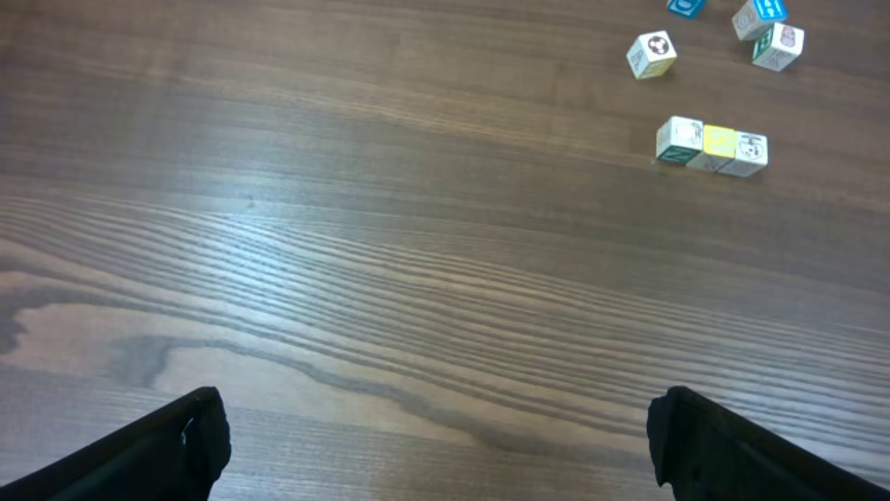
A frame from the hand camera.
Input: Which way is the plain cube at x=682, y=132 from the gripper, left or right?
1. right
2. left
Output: 1
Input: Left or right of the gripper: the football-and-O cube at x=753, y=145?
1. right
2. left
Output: 1
